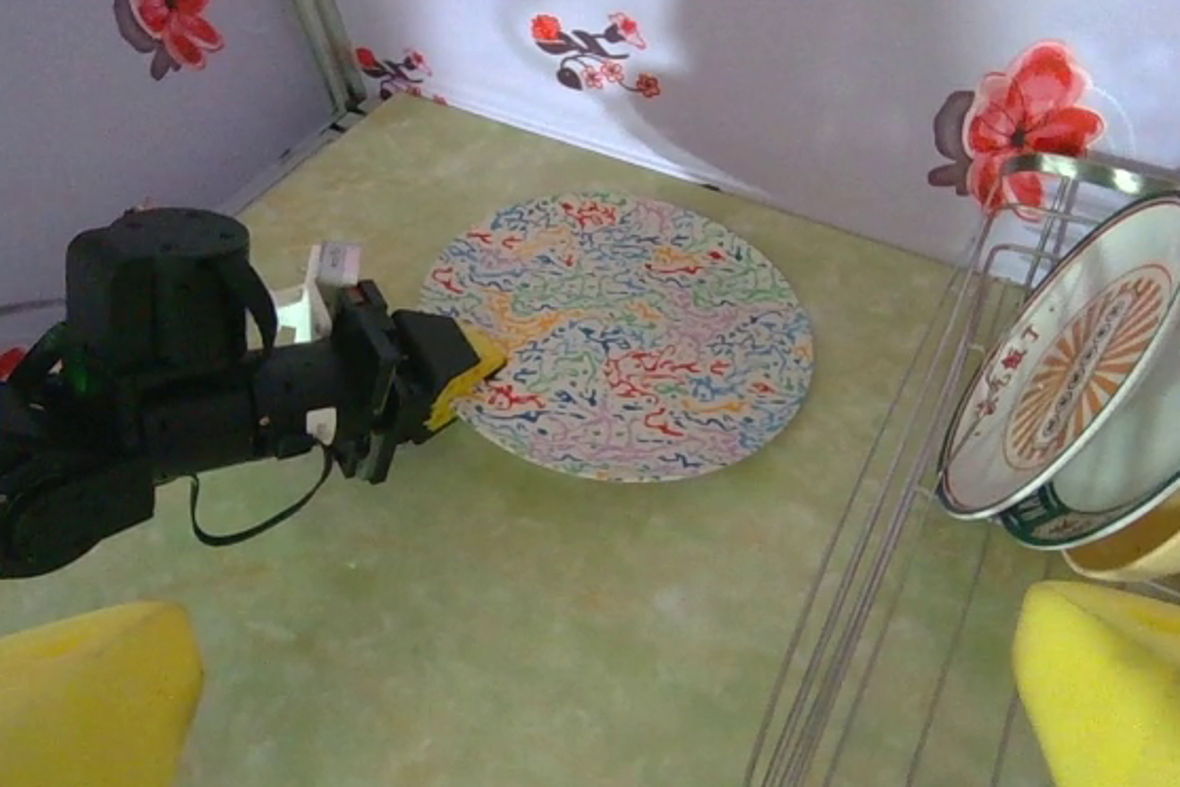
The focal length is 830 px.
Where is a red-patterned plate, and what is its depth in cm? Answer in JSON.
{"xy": [1094, 324], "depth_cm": 40.0}
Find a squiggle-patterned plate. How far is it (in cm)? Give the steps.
Position in the image: (660, 345)
Endpoints: (500, 338), (810, 338)
Apparent size = 810 - 500 = 310 px
Real size ≈ 20.0 cm
Depth = focal length · real size / apparent size = 830 · 20.0 / 310 = 53.5 cm
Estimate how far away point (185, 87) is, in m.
0.703
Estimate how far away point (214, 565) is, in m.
0.477
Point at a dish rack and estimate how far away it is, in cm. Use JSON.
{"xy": [895, 716], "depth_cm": 38.5}
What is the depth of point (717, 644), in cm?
41.7
